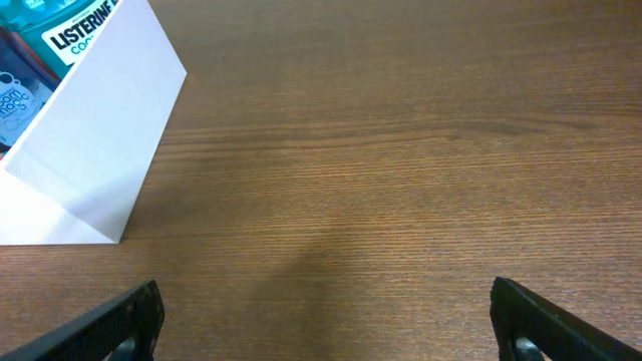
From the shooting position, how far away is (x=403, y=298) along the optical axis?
187mm

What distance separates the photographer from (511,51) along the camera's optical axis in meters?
0.29

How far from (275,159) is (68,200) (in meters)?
0.14

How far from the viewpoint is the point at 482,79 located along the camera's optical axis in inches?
10.97

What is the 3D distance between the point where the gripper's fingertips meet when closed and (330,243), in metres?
0.12

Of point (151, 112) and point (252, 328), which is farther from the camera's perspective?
point (151, 112)

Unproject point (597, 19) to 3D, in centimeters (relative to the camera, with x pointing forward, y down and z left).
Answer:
(30.4, -15.1, -26.3)

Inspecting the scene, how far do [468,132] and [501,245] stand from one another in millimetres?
91

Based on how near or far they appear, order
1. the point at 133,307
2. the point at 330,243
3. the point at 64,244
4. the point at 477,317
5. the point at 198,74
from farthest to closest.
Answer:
the point at 198,74 → the point at 64,244 → the point at 330,243 → the point at 477,317 → the point at 133,307

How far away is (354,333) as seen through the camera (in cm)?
18.0

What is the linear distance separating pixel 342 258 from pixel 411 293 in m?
0.05

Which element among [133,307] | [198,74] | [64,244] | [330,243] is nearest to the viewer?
[133,307]

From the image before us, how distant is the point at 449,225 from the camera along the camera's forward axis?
208mm

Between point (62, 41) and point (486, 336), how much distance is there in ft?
1.06

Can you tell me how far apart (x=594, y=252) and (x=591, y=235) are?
0.01 m

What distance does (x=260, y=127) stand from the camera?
0.916 ft

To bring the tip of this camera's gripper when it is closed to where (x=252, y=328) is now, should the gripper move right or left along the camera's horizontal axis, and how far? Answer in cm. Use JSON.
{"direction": "left", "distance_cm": 3.8}

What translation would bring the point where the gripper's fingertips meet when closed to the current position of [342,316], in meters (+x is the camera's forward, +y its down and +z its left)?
(0.090, 0.043, -0.014)

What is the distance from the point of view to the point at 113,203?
0.23 m

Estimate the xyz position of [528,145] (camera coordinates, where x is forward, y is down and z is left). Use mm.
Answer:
(234, -24, -152)

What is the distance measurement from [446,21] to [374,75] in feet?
0.36

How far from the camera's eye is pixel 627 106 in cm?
24.3

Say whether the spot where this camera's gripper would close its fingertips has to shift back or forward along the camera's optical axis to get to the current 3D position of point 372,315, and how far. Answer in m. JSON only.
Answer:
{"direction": "forward", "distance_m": 0.089}

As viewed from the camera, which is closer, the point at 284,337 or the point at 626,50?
the point at 284,337

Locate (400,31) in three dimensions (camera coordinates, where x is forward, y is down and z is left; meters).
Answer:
(0.332, -0.151, -0.085)

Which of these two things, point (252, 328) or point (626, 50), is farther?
point (626, 50)

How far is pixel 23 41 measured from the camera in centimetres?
21.8
